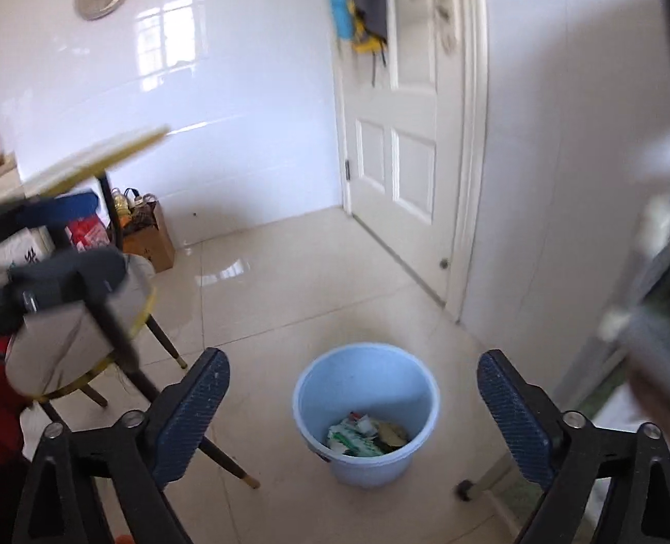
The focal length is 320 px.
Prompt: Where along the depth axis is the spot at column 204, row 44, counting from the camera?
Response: roughly 1.07 m

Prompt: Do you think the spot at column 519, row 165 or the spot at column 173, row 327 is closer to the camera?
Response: the spot at column 519, row 165

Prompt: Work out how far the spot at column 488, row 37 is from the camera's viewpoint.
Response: roughly 0.48 m

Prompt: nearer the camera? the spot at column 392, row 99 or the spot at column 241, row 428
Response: the spot at column 241, row 428

